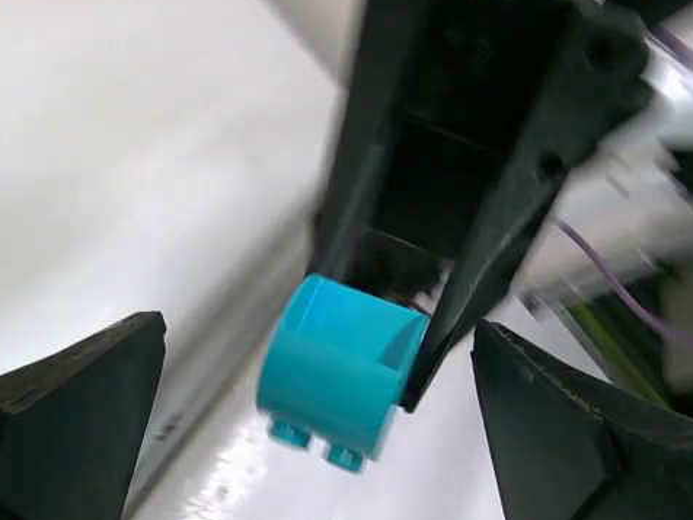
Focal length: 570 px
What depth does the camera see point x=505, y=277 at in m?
about 0.177 m

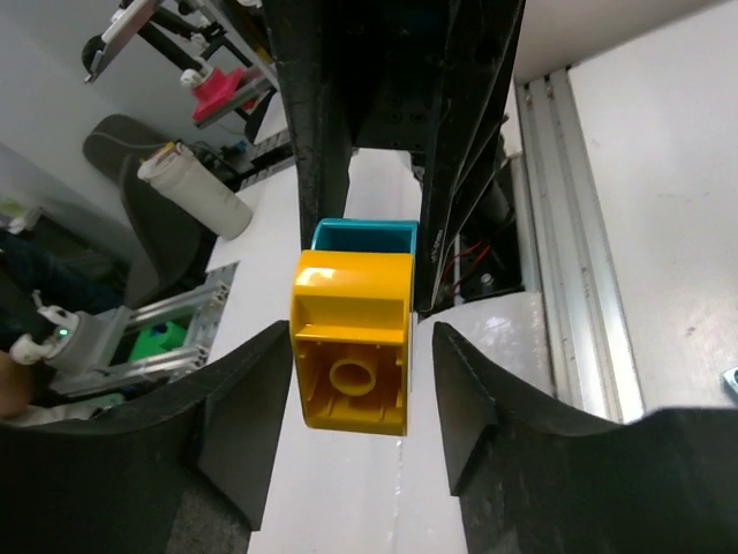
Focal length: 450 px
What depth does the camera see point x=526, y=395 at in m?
about 0.086 m

